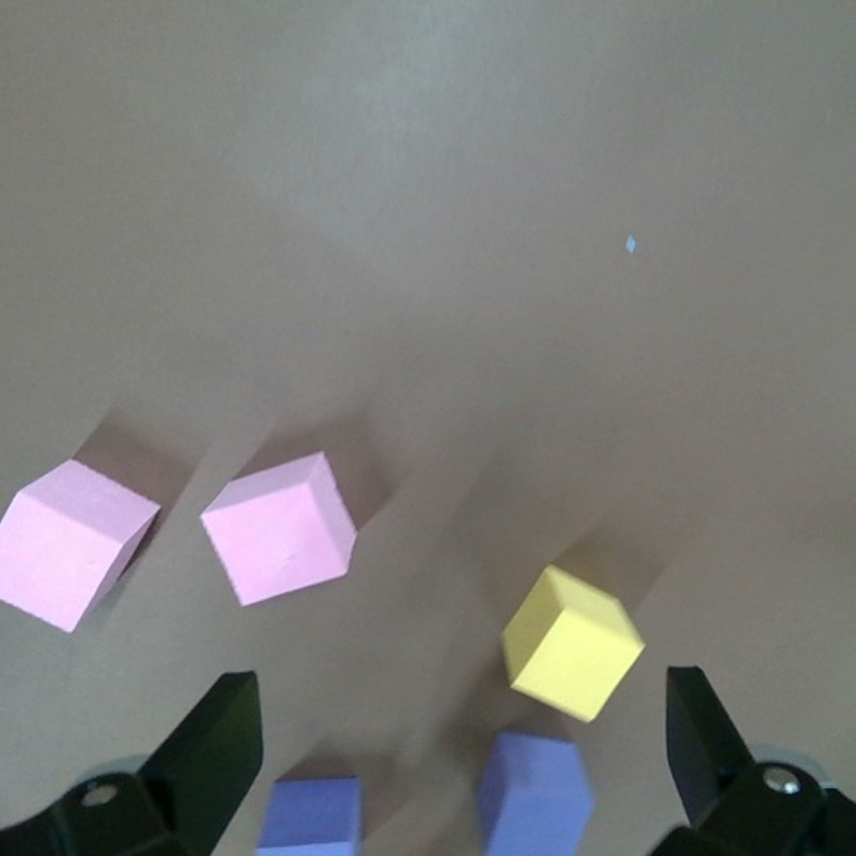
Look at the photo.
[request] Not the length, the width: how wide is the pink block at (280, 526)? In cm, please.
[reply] 7.7 centimetres
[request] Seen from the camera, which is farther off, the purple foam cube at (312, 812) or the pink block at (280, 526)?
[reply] the purple foam cube
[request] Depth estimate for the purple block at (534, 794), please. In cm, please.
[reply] 44.8 centimetres
